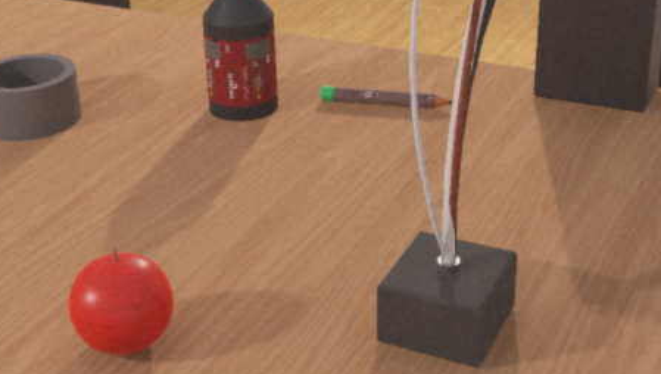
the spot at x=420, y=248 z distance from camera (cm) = 68.2
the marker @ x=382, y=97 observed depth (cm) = 98.0
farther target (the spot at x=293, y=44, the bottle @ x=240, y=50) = spot at x=293, y=44
